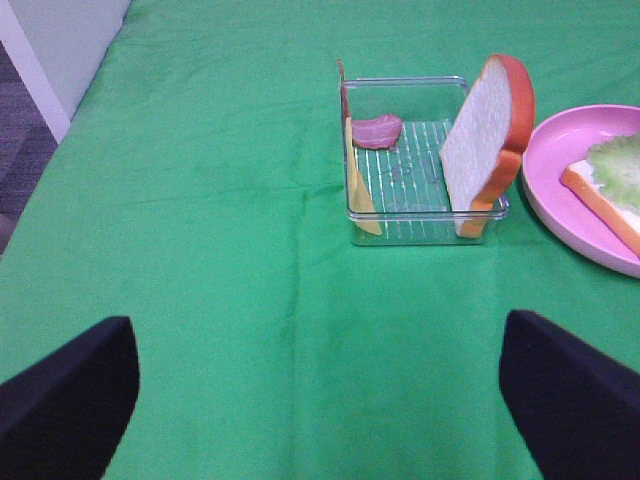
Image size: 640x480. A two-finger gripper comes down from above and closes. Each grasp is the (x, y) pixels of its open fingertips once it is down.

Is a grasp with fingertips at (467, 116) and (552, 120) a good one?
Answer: Yes

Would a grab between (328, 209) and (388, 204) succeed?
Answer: Yes

